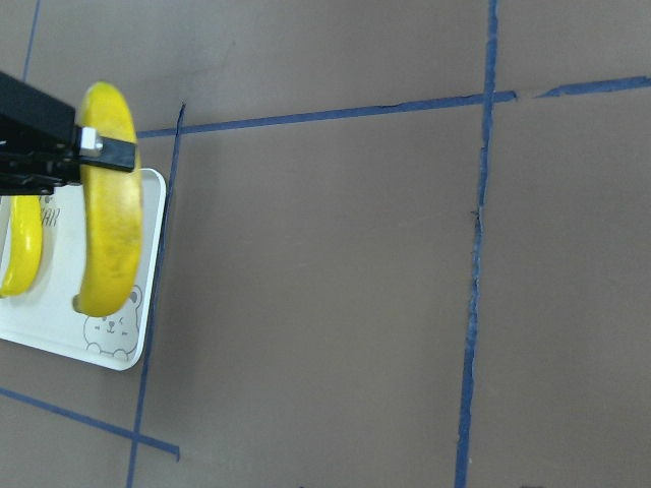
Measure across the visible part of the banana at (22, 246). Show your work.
Physical size ≈ 4.4 cm
Opposite edges: (10, 245), (40, 248)
Size in pixels = √((40 - 10)² + (248 - 245)²) = 30 px
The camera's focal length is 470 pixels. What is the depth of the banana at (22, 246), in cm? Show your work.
Distance = focal length · physical size / size in pixels = 470 · 4.4 / 30 = 68.9 cm
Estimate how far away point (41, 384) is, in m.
0.69
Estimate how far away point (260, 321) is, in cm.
52.7
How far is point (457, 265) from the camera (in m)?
0.43
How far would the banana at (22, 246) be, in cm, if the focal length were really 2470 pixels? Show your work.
Distance = focal length · physical size / size in pixels = 2470 · 4.4 / 30 = 362.3 cm
